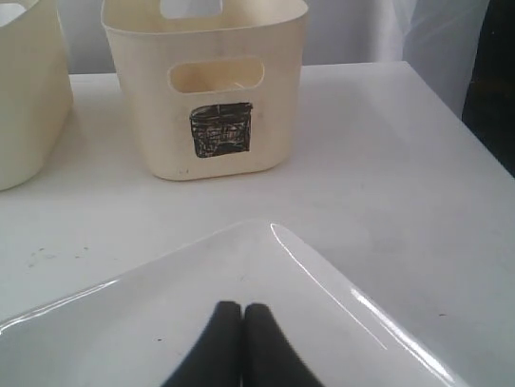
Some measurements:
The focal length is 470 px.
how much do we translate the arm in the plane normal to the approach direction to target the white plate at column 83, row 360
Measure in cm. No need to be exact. left 10cm, then down 13cm
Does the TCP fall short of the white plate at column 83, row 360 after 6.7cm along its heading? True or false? true
